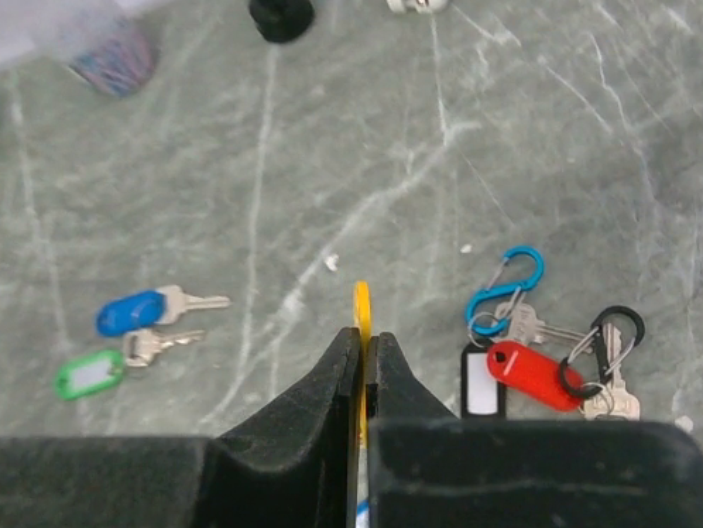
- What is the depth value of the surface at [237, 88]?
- Roughly 38.8 cm.
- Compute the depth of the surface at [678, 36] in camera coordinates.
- The surface at [678, 36] sits about 30.3 cm away.
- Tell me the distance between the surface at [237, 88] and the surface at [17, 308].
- It's about 20.7 cm.
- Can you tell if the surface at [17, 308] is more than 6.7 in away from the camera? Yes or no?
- Yes.
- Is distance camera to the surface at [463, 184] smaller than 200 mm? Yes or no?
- No.
